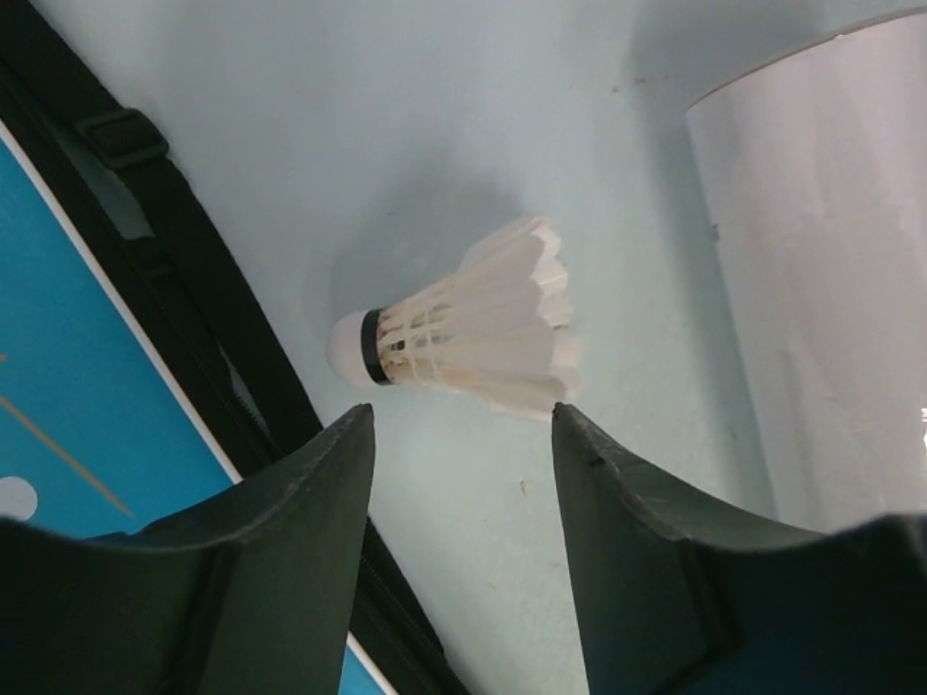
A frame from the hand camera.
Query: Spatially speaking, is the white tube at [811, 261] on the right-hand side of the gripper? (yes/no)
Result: yes
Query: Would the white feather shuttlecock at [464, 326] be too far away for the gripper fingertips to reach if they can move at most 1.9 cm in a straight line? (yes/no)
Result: yes
